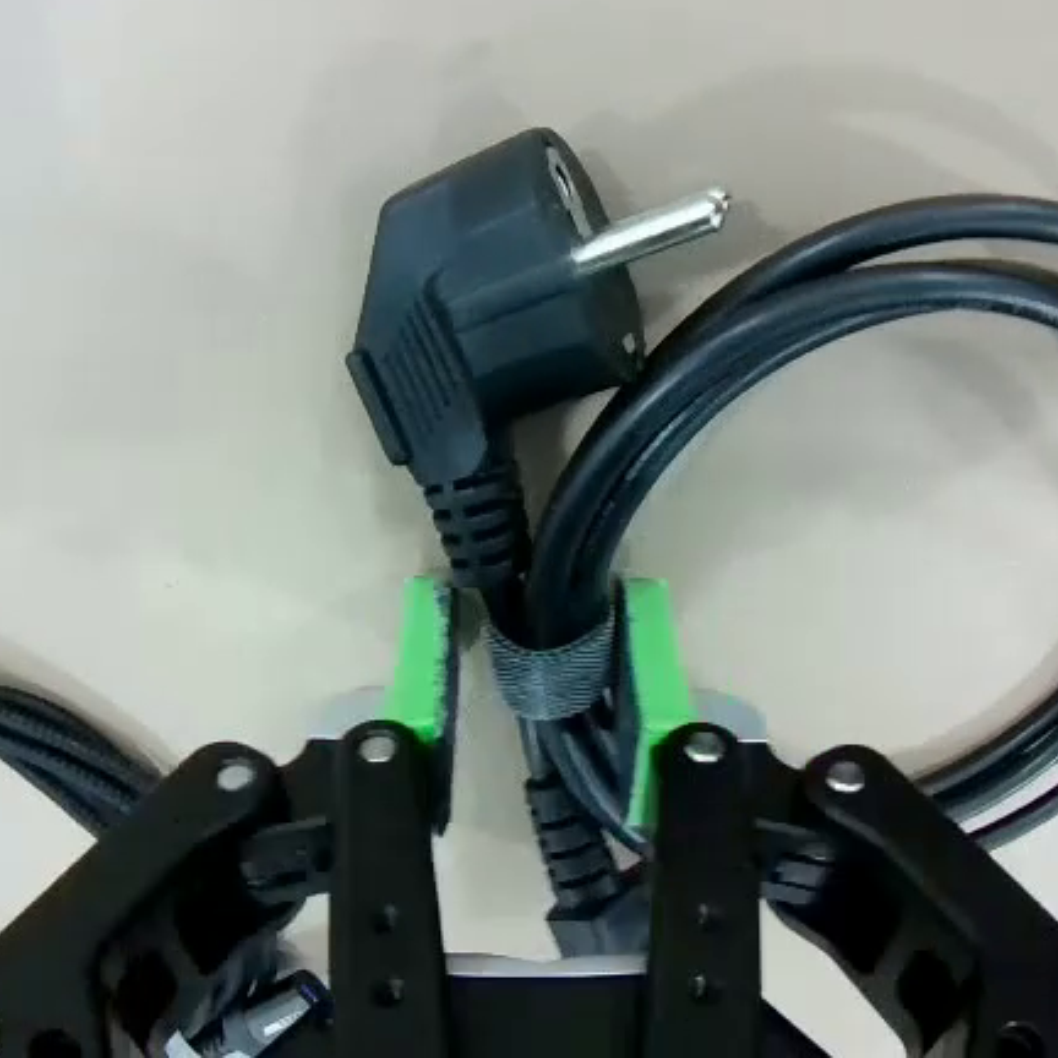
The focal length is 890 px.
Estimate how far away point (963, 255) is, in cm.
12.7
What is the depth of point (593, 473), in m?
0.128
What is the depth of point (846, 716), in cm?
16.9
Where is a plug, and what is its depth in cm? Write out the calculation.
Location: (500, 304)
Opposite edges: (370, 264), (594, 390)
Apparent size = √((594 - 370)² + (390 - 264)²) = 257 px
Physical size ≈ 3.4 cm
Depth = focal length × physical size / apparent size = 890 × 3.4 / 257 = 11.8 cm
